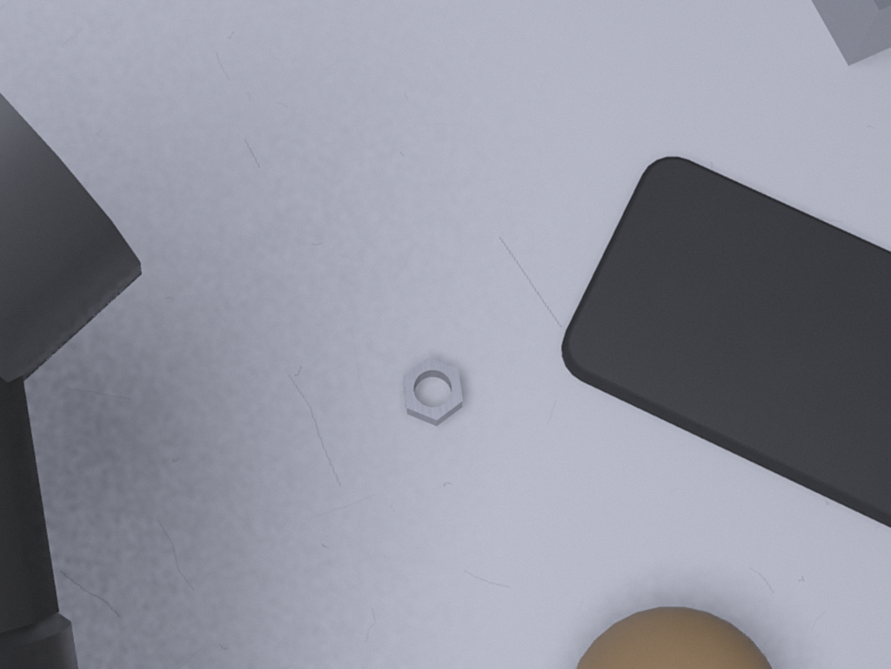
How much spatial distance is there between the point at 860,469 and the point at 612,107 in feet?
0.428

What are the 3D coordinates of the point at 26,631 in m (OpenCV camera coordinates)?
(-0.077, 0.054, 0.321)

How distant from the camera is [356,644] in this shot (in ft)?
1.597

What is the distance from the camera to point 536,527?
49.5 centimetres

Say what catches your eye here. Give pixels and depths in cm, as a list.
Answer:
- nut (427, 372): 50.0 cm

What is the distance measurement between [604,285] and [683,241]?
0.088 ft

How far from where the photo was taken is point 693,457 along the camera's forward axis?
501 millimetres

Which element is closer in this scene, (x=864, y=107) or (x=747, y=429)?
(x=747, y=429)

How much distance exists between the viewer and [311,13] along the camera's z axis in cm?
53.6

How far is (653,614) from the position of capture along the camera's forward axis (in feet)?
1.476

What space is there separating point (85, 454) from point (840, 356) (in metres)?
0.217

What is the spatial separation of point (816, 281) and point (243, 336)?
167 mm

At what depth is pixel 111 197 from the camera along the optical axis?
0.521 m

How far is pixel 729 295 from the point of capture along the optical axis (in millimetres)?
505

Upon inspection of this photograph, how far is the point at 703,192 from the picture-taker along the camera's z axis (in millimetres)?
513

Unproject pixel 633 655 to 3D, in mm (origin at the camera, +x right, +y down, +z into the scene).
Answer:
(47, 80, 437)

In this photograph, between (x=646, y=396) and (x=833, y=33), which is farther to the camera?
(x=833, y=33)
